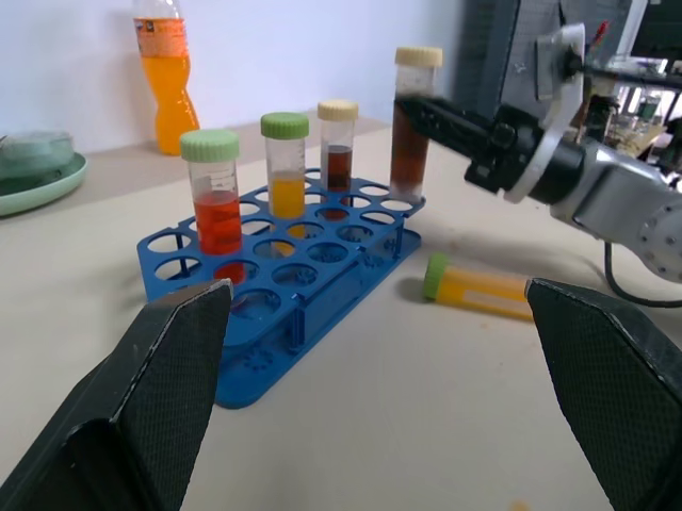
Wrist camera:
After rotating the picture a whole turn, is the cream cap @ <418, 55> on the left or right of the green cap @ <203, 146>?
right
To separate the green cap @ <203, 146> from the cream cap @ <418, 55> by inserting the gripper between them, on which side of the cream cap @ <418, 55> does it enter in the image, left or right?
left
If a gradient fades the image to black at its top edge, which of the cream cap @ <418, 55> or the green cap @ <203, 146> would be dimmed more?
the cream cap
